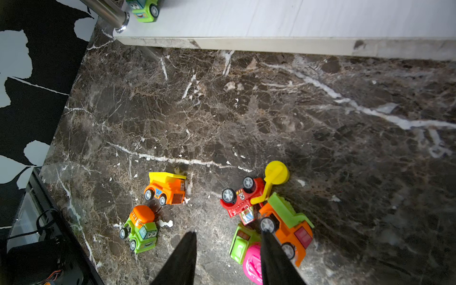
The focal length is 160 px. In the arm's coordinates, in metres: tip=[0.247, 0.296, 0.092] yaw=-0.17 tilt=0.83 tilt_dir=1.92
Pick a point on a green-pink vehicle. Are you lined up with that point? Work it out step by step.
Green-pink vehicle: at (243, 246)
Where the gripper would land if lowered straight down: (258, 219)
Gap right in the picture ≈ -0.011 m
Gap up in the picture ≈ -0.020 m
Picture right, in the arm's axes = (cos(yaw), sin(yaw)) = (cos(-0.17), sin(-0.17)) = (0.986, -0.169)
Picture up, in the arm's axes = (-sin(yaw), cos(yaw)) = (0.169, 0.986)
Move = gap right × picture right + gap up × picture up = -0.011 × (0.986, -0.169) + (-0.020) × (0.169, 0.986) = (-0.014, -0.018) m
New position = tip + move = (0.247, 0.296) + (-0.014, -0.018) = (0.233, 0.278) m
Distance to move = √((-0.014)² + (-0.018)²) = 0.023 m
Lined up (within 0.02 m)? 0.023 ≥ 0.02, so no
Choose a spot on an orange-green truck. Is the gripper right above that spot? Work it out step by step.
Orange-green truck: at (288, 222)
Where the gripper would land if lowered straight down: (258, 219)
Gap right in the picture ≈ 0.027 m
Gap up in the picture ≈ 0.002 m
Picture right, in the arm's axes = (cos(yaw), sin(yaw)) = (cos(-0.17), sin(-0.17)) = (0.986, -0.169)
Picture up, in the arm's axes = (-sin(yaw), cos(yaw)) = (0.169, 0.986)
Move = gap right × picture right + gap up × picture up = 0.027 × (0.986, -0.169) + 0.002 × (0.169, 0.986) = (0.027, -0.003) m
New position = tip + move = (0.247, 0.296) + (0.027, -0.003) = (0.274, 0.293) m
Distance to move = √(0.027² + (-0.003)²) = 0.027 m
Lined up (within 0.02 m)? 0.027 ≥ 0.02, so no
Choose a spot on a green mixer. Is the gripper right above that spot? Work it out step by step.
Green mixer: at (142, 230)
Where the gripper would land if lowered straight down: (258, 219)
Gap right in the picture ≈ -0.150 m
Gap up in the picture ≈ -0.025 m
Picture right, in the arm's axes = (cos(yaw), sin(yaw)) = (cos(-0.17), sin(-0.17)) = (0.986, -0.169)
Picture up, in the arm's axes = (-sin(yaw), cos(yaw)) = (0.169, 0.986)
Move = gap right × picture right + gap up × picture up = -0.150 × (0.986, -0.169) + (-0.025) × (0.169, 0.986) = (-0.152, 0.001) m
New position = tip + move = (0.247, 0.296) + (-0.152, 0.001) = (0.095, 0.297) m
Distance to move = √((-0.152)² + 0.001²) = 0.152 m
Lined up (within 0.02 m)? 0.152 ≥ 0.02, so no
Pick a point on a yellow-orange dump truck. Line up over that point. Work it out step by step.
Yellow-orange dump truck: at (166, 189)
Where the gripper would land if lowered straight down: (258, 219)
Gap right in the picture ≈ -0.110 m
Gap up in the picture ≈ 0.024 m
Picture right, in the arm's axes = (cos(yaw), sin(yaw)) = (cos(-0.17), sin(-0.17)) = (0.986, -0.169)
Picture up, in the arm's axes = (-sin(yaw), cos(yaw)) = (0.169, 0.986)
Move = gap right × picture right + gap up × picture up = -0.110 × (0.986, -0.169) + 0.024 × (0.169, 0.986) = (-0.104, 0.042) m
New position = tip + move = (0.247, 0.296) + (-0.104, 0.042) = (0.143, 0.338) m
Distance to move = √((-0.104)² + 0.042²) = 0.112 m
Lined up already (within 0.02 m)? 0.112 ≥ 0.02, so no
